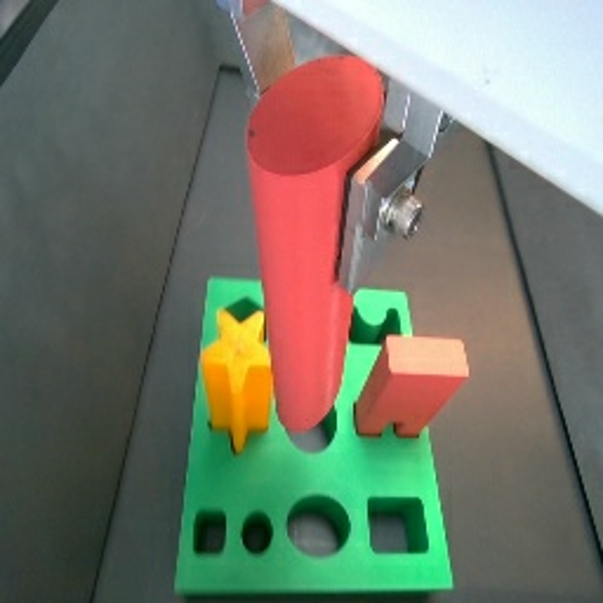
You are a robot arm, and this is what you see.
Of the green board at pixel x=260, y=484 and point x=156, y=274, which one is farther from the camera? Looks like point x=156, y=274.
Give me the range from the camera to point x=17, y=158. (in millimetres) Roughly 341 millimetres from the viewpoint.
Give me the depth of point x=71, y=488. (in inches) Estimated at 12.6 inches.
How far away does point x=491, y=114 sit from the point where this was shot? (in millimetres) Maybe 71 millimetres.
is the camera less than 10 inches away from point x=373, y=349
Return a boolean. False
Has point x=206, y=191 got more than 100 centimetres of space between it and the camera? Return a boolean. False
